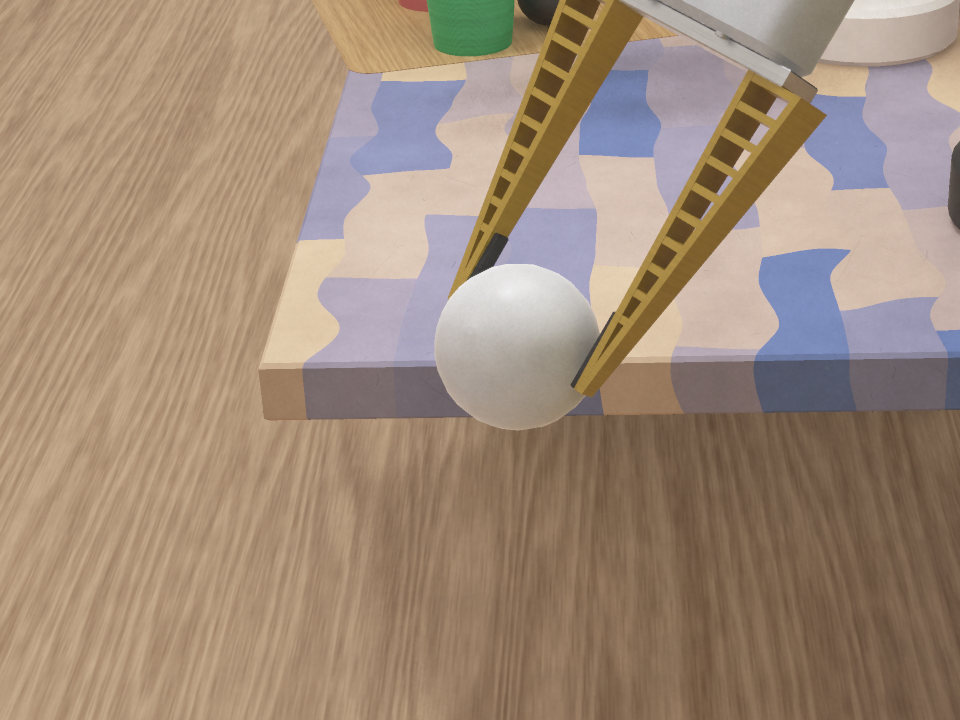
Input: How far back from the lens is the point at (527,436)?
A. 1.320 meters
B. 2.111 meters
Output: B. 2.111 meters
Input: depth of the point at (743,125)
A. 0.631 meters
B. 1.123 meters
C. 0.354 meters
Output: A. 0.631 meters
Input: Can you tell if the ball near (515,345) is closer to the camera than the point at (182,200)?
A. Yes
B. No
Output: A. Yes
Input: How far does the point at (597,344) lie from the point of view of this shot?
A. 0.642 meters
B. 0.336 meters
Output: A. 0.642 meters
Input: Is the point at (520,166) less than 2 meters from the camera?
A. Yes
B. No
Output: A. Yes
